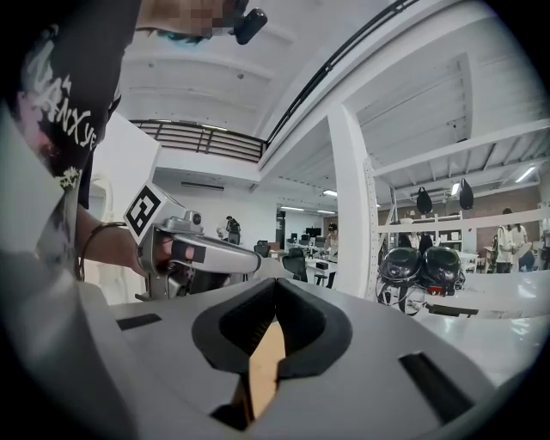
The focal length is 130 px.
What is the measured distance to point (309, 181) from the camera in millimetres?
3727

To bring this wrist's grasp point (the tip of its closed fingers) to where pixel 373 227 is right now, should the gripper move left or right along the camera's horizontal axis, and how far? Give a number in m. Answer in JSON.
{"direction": "right", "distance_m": 0.736}

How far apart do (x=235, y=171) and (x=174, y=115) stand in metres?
5.279

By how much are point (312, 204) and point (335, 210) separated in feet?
3.711

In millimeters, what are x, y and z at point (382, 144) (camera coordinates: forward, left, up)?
(1705, -1864, 1275)

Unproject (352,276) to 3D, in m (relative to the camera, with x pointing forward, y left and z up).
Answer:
(0.841, -0.575, -0.434)

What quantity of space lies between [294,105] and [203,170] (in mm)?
2475

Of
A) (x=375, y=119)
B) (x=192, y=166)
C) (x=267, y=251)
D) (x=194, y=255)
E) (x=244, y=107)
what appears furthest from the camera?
(x=244, y=107)

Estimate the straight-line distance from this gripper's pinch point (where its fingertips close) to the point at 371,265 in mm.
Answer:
1052

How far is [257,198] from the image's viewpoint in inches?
177.95

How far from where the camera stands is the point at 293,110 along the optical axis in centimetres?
223.8

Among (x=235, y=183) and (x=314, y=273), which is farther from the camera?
(x=235, y=183)

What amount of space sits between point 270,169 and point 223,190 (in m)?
2.111

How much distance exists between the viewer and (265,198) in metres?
4.659

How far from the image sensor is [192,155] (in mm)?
2668

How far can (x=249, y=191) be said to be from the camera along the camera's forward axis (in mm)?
4417

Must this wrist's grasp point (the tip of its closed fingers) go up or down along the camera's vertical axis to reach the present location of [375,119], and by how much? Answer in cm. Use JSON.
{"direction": "up", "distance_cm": 139.7}

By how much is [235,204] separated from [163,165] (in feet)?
7.734

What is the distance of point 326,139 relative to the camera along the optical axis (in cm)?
188.3

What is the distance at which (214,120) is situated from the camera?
16.316 feet

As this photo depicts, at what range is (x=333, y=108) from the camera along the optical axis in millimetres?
1046

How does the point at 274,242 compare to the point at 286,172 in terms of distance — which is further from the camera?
the point at 274,242

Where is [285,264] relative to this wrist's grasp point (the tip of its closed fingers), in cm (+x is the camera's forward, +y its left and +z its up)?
(191.3, -17.0, -68.8)

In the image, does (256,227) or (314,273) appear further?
(256,227)

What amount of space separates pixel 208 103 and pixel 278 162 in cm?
493.0

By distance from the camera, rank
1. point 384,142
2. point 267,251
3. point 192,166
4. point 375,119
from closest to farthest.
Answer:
point 375,119, point 384,142, point 192,166, point 267,251

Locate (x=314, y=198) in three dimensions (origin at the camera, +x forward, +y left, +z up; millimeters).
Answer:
(5231, -1594, 829)
